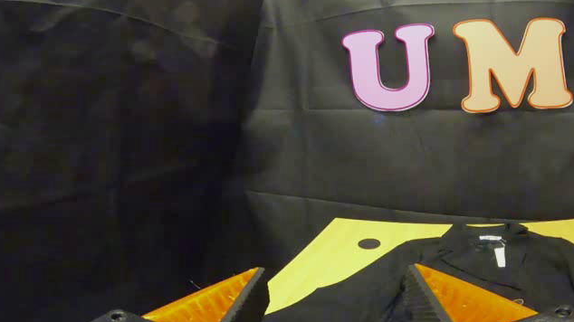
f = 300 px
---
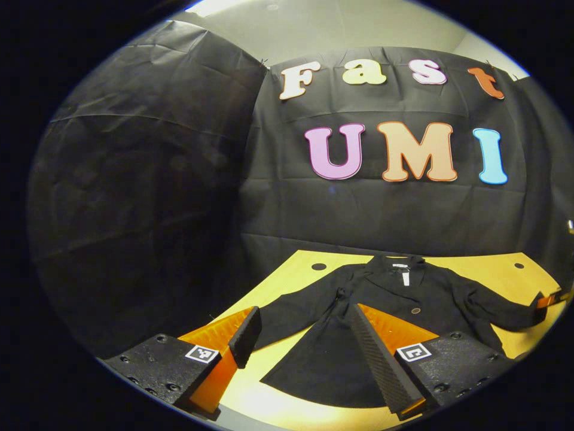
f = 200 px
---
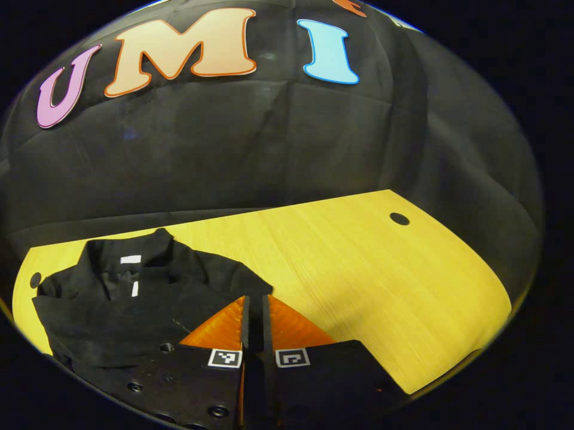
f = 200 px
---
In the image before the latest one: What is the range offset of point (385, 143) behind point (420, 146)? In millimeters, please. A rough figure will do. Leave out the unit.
92

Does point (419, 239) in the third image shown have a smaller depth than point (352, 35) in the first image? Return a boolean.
true

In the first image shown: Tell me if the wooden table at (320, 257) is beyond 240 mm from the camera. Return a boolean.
true

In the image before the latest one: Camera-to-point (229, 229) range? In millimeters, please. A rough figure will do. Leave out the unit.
954

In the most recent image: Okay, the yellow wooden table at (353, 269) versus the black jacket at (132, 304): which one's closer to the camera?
black jacket

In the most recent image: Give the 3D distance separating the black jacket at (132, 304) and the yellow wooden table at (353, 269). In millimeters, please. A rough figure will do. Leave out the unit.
316

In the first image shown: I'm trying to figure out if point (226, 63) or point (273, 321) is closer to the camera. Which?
point (273, 321)

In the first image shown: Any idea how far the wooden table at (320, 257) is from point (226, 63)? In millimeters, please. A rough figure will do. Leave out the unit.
711

